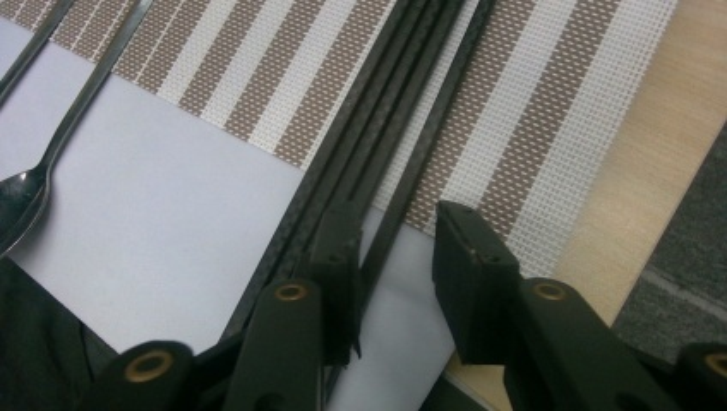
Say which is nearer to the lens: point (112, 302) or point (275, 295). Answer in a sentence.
Point (275, 295) is in front.
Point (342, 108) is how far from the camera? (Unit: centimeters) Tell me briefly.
Looks like 12.1 centimetres.
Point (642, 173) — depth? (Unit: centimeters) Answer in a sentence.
It's roughly 12.3 centimetres from the lens.
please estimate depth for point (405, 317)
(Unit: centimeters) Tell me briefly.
Looks like 11.1 centimetres.
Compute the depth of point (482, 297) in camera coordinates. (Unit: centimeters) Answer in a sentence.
Point (482, 297) sits about 7.2 centimetres away.
